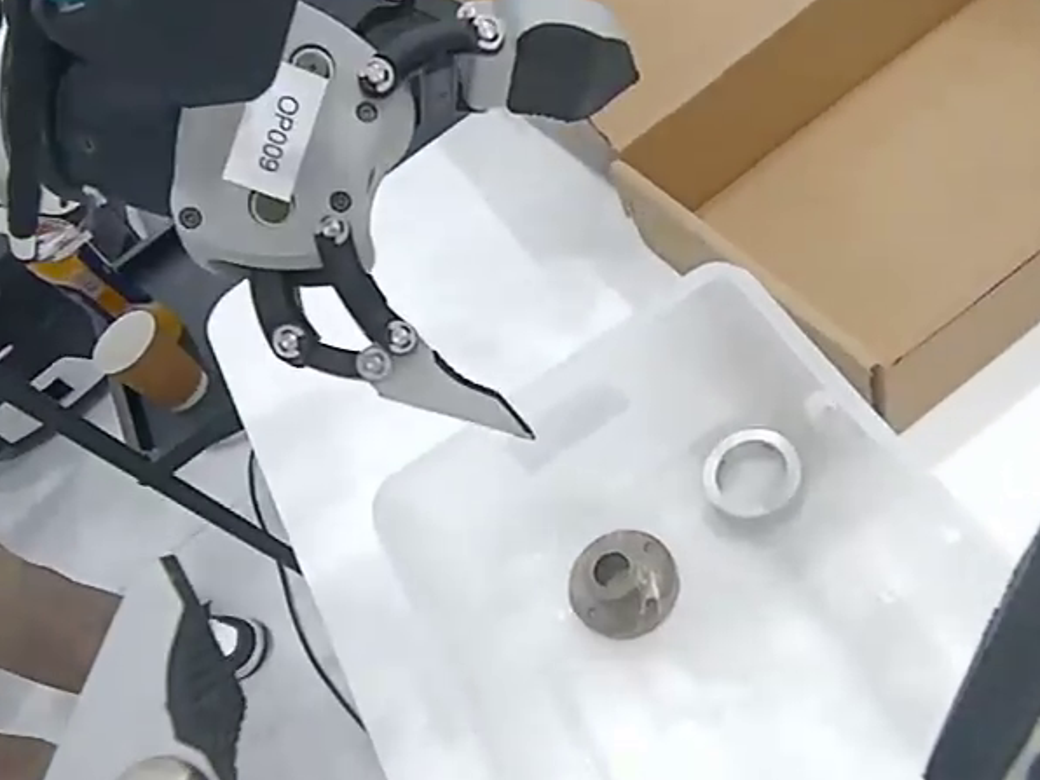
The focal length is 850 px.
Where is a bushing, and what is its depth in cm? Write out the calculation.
Position in the image: (623, 585)
Edge pixels: (584, 624), (664, 544)
Size in the image = √((664 − 584)² + (624 − 544)²) = 113 px
Actual size ≈ 5.5 cm
Distance from the camera = focal length × actual size / size in the image = 850 × 5.5 / 113 = 41.4 cm
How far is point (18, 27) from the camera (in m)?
0.187
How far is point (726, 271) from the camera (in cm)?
37.0
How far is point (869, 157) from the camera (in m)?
0.489
